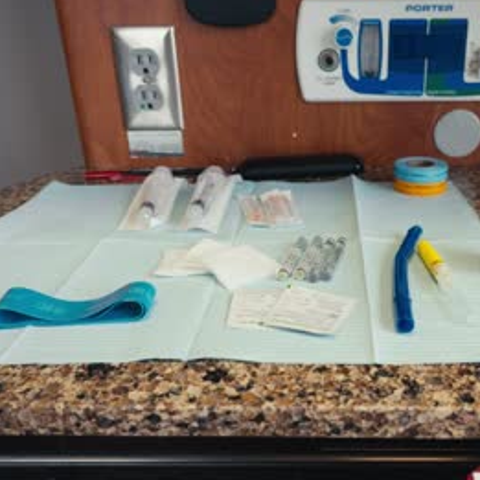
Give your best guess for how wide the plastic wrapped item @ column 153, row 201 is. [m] About 0.039 metres.
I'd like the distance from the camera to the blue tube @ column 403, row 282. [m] About 0.543 metres.
